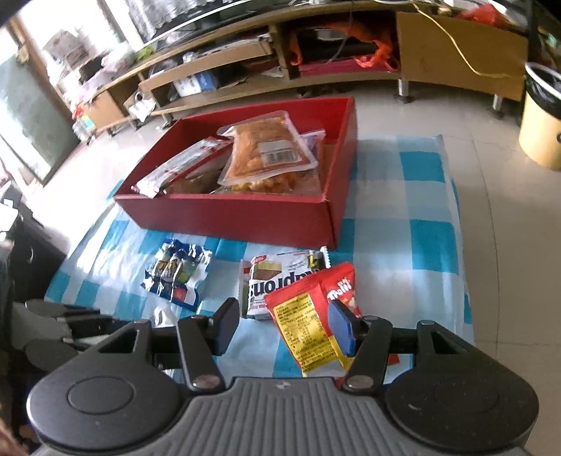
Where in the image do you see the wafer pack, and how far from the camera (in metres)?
[281, 277], 0.226 metres

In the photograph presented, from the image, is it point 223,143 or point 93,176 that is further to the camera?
point 93,176

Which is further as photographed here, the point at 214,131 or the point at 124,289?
the point at 214,131

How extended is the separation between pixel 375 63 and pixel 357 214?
0.70 m

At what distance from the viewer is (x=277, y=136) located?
0.26m

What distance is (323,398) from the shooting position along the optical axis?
0.167 feet

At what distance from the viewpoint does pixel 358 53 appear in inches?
26.17

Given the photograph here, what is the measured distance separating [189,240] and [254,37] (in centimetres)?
78.8

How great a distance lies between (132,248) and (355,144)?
329 millimetres

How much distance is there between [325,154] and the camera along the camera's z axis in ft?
1.07

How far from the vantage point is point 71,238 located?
1.01 metres

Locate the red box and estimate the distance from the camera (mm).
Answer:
(245, 214), 230 mm

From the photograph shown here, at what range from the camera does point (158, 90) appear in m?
1.01

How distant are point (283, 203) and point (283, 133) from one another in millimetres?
106

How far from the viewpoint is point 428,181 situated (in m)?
0.26

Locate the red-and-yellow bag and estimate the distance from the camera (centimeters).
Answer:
(309, 326), 19.0 centimeters

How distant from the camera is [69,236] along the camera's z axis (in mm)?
1026

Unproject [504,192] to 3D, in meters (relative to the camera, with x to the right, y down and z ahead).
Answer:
(0.580, -0.135, 0.490)

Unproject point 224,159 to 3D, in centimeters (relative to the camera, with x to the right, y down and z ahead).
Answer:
(-7.4, -11.0, 32.1)

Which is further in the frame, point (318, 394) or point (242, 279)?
point (242, 279)
